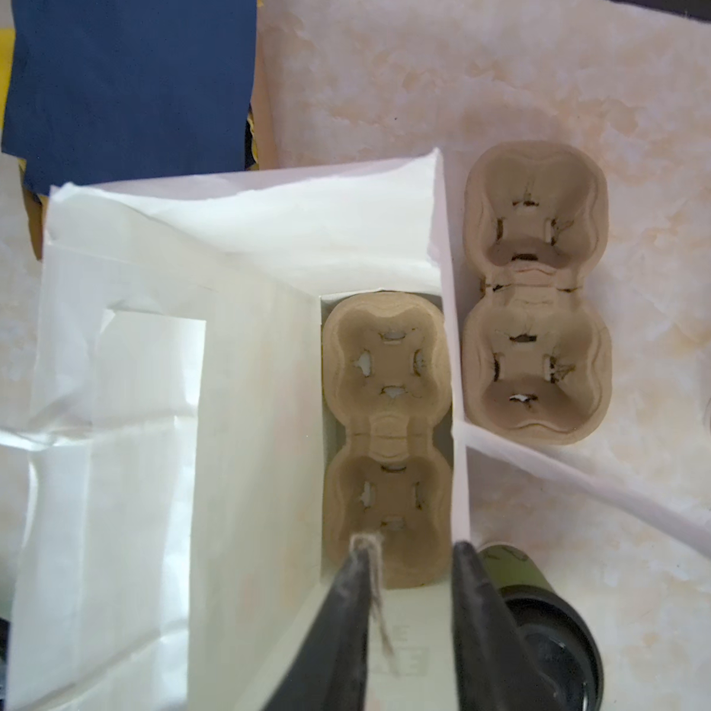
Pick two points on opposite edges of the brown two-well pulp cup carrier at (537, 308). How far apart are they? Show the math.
Real size ≈ 21.3 cm
Edges: (537, 141), (537, 442)
Size in pixels = 442 - 141 = 301 px
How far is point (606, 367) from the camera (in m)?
0.284
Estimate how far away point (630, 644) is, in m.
0.337
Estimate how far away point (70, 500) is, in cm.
14.0
